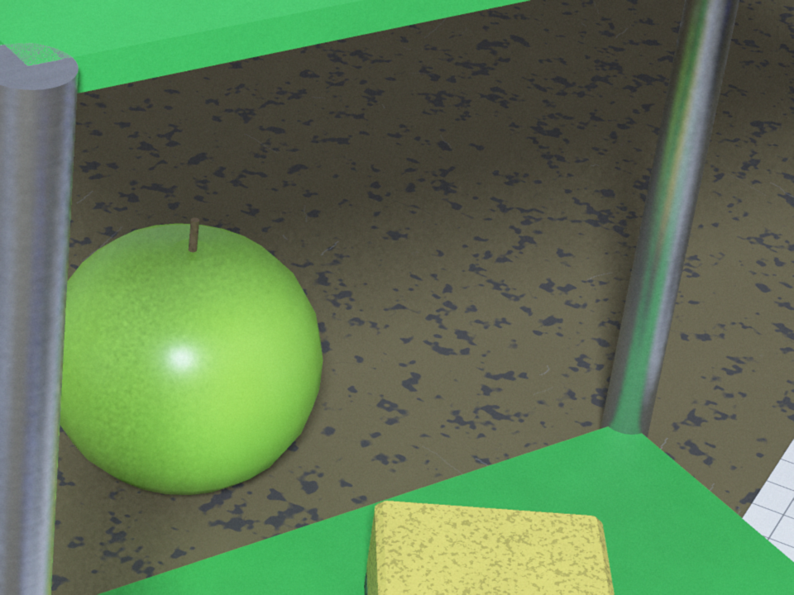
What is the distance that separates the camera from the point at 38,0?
1.290 feet

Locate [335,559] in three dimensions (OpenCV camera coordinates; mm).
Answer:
(-18, 75, 710)

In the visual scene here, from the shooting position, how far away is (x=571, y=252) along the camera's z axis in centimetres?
88.6

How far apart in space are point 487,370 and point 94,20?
438 mm

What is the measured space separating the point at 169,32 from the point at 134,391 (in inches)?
12.41

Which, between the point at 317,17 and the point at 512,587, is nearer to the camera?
the point at 317,17

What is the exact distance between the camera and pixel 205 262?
70.9 centimetres

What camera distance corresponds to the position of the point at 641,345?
0.762 m

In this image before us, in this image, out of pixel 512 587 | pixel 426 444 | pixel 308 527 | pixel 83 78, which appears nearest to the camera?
pixel 83 78

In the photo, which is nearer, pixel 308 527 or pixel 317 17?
pixel 317 17

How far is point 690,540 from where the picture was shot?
73.7 cm

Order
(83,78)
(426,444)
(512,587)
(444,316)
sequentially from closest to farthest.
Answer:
(83,78) → (512,587) → (426,444) → (444,316)

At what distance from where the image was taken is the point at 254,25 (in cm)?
39.6

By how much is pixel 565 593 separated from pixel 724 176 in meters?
0.324

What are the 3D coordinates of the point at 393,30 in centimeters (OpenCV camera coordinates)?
(-0.2, -11.1, 102.0)

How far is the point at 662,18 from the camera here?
3.476 feet

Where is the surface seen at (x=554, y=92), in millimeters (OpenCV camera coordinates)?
(63, -83, 990)

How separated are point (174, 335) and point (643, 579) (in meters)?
0.155

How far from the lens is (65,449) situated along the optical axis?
2.467ft

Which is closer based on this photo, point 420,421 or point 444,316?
point 420,421

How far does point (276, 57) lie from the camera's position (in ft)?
3.239

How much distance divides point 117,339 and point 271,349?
0.144ft
